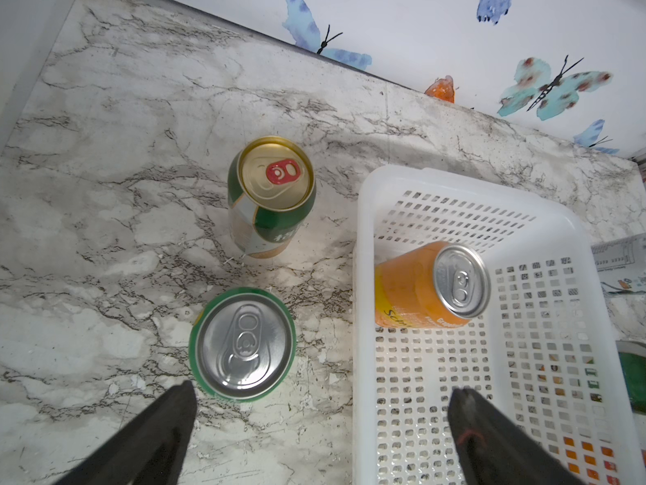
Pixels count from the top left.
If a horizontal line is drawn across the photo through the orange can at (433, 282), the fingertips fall below it.
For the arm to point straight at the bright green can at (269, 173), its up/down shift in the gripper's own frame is 4 cm up.
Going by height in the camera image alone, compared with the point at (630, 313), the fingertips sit lower.
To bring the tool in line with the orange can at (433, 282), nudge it right.
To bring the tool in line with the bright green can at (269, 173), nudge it left.
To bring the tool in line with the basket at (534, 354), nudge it right.
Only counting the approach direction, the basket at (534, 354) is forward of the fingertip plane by 15 cm.
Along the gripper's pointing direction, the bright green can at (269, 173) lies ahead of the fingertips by 13 cm.
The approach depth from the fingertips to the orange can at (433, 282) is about 10 cm.
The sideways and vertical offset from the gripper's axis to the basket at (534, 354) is 23 cm right and 15 cm down.
